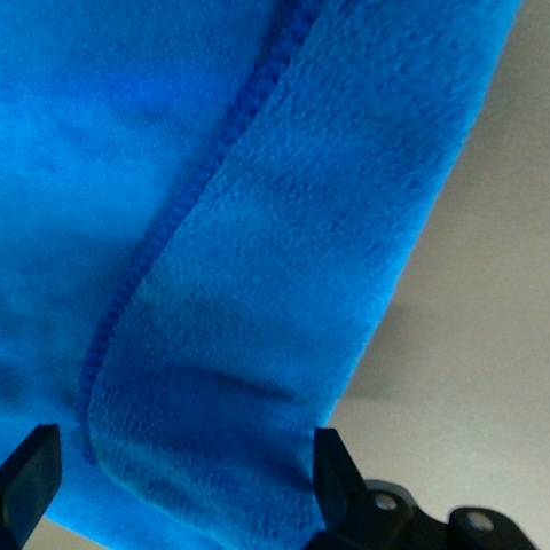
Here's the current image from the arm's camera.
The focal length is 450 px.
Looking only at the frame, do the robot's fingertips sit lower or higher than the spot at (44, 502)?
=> higher
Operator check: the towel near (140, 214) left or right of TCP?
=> left
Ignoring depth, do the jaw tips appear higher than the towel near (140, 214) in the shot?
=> no
